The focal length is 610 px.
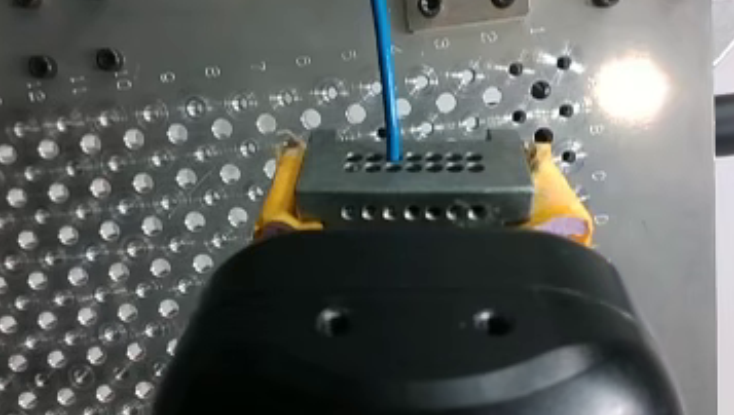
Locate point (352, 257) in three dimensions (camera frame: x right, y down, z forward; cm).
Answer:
(-0.2, 0.7, 8.4)

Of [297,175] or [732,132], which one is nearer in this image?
[297,175]

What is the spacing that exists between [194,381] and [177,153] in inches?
8.78

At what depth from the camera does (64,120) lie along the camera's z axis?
283mm

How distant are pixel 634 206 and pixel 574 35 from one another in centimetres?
7.9

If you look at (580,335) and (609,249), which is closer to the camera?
(580,335)

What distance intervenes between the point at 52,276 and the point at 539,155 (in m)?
0.255

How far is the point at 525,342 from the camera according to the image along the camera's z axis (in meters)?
0.069

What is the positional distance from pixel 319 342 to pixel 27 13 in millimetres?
266

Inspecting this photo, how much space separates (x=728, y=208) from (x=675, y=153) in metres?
0.058

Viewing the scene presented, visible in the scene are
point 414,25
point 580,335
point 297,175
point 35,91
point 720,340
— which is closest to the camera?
point 580,335

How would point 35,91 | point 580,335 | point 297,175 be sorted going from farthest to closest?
1. point 35,91
2. point 297,175
3. point 580,335

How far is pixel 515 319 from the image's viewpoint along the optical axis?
2.84 inches

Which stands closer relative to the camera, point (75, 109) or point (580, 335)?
point (580, 335)

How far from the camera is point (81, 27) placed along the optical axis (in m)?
0.273

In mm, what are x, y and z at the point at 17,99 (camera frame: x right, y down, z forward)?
(-155, -48, 282)

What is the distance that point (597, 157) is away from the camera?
266 millimetres

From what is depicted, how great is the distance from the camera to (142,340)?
0.301 meters

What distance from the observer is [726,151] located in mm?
288

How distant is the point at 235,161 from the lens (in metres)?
0.280

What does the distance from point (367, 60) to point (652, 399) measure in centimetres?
21.7

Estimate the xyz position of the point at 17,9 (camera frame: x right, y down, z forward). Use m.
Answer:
(-0.151, -0.086, 0.274)

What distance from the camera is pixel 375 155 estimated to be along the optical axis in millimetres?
122
